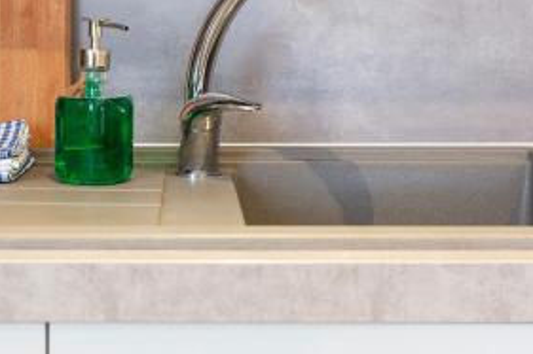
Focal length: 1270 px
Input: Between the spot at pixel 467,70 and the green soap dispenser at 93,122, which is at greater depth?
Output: the spot at pixel 467,70
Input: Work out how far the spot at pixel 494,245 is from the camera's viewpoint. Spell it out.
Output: three feet
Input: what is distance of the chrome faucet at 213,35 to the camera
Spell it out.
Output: four feet
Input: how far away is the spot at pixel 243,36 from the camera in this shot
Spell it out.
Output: five feet
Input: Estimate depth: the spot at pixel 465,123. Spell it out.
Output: five feet
